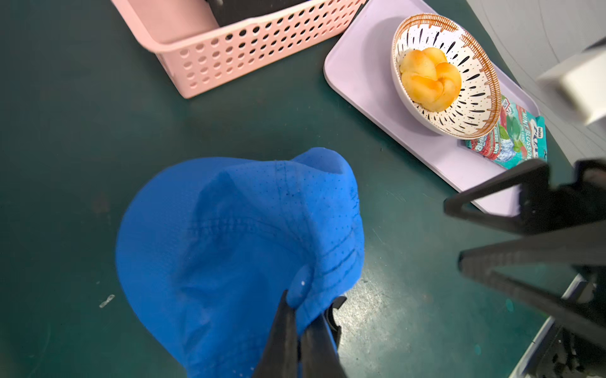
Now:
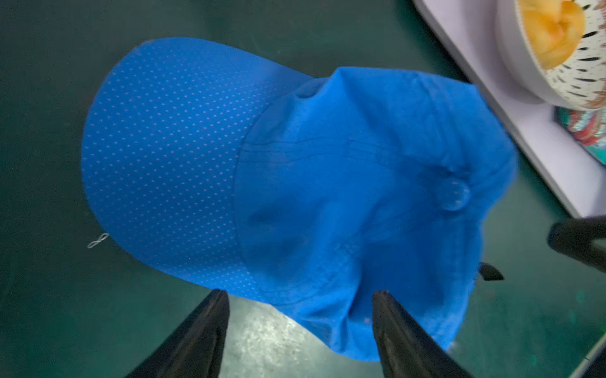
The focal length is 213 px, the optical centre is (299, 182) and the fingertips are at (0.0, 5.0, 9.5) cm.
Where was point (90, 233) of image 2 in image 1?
[100, 296]
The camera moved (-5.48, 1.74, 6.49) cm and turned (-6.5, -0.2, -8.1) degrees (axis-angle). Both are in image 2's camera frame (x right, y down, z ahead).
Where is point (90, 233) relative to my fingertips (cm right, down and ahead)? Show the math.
Match in image 1: (100, 296)
Lens distortion: small
Corrected for the turn = (100, 296) rotated by (6.5, 0.2, 8.1) degrees = (98, 239)
Shift in x = 98 − 90 = 8 px, too small to triangulate
Depth ≈ 13.5 cm
Right of the camera ≈ -13.3 cm
Down from the camera ≈ 3.0 cm
Offset = (right, down, depth) − fingertips = (-13.3, 3.0, 13.5) − (0.0, 5.0, 9.5) = (-13.3, -2.0, 4.0) cm
Would the fingertips close on that exact spot? no
